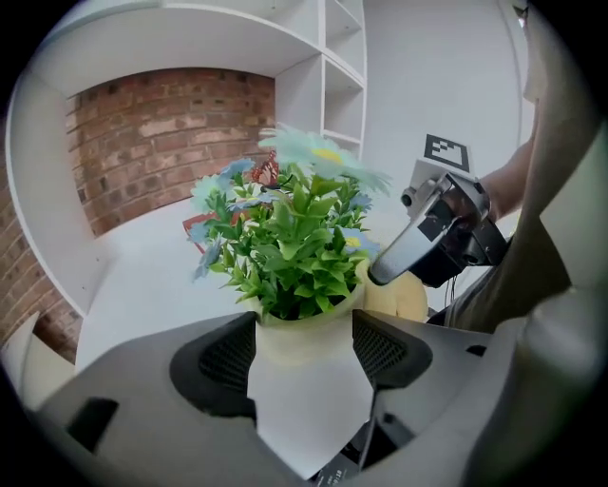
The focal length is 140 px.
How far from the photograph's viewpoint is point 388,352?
0.171 feet

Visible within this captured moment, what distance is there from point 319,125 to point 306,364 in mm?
534

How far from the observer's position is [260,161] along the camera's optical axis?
1.906 ft

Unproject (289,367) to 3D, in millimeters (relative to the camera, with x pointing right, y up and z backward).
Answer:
(-17, -134, -124)

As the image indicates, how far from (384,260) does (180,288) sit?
31.2 centimetres

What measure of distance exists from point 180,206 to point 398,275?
563mm

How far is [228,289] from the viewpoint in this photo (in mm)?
210

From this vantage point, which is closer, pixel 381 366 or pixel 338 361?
pixel 381 366

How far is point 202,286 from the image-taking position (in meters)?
0.211

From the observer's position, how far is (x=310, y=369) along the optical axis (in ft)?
0.403

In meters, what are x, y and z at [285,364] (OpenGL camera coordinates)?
(-0.021, -0.132, -0.126)

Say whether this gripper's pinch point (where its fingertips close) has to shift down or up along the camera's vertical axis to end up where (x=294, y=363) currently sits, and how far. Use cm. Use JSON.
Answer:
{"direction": "down", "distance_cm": 7.7}

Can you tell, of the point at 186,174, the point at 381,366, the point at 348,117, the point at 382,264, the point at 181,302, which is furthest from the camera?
the point at 348,117

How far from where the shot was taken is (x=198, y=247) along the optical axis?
293 mm

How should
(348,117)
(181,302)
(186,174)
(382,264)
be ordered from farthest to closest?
(348,117)
(186,174)
(181,302)
(382,264)

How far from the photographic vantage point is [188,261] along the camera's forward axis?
0.854 feet

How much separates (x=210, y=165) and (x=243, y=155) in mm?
144

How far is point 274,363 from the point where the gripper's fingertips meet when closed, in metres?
0.090

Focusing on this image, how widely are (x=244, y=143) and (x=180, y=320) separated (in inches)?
24.63

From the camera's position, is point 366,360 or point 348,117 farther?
point 348,117

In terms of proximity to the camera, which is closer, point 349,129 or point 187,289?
point 187,289

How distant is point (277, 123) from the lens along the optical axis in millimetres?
454

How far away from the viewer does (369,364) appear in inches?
2.53

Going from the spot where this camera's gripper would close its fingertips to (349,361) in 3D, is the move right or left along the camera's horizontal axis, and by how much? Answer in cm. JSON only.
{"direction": "right", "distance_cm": 4.1}

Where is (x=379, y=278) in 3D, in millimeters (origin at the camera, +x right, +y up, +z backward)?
(71, -34, -126)

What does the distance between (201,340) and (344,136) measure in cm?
59.8

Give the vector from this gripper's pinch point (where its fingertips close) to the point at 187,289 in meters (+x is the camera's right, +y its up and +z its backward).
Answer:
(-0.211, -0.028, -0.091)
